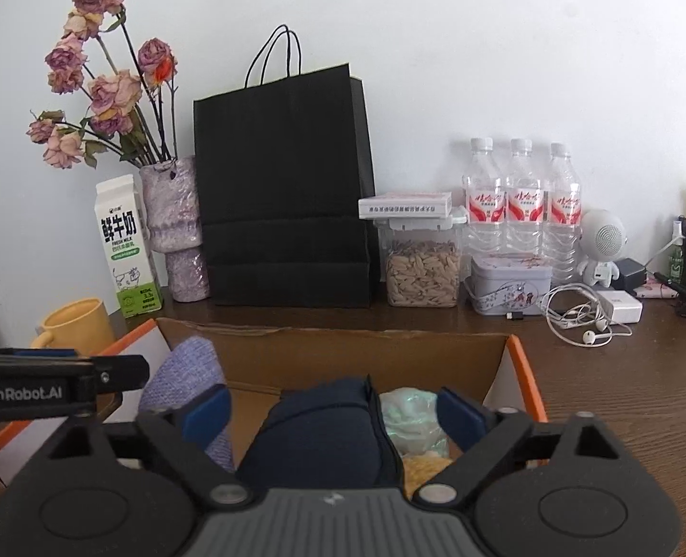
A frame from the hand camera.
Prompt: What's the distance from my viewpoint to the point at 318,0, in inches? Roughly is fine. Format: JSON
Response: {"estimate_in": 18}

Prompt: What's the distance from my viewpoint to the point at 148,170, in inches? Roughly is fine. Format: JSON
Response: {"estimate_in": 19}

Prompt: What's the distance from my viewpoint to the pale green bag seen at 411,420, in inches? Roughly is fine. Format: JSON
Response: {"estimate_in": 8}

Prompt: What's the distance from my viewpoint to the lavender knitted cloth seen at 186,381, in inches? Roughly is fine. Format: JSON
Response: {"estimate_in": 6}

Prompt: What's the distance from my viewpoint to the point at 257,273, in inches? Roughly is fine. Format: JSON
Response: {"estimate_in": 20}

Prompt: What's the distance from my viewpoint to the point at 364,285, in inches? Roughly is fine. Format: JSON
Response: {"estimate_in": 19}

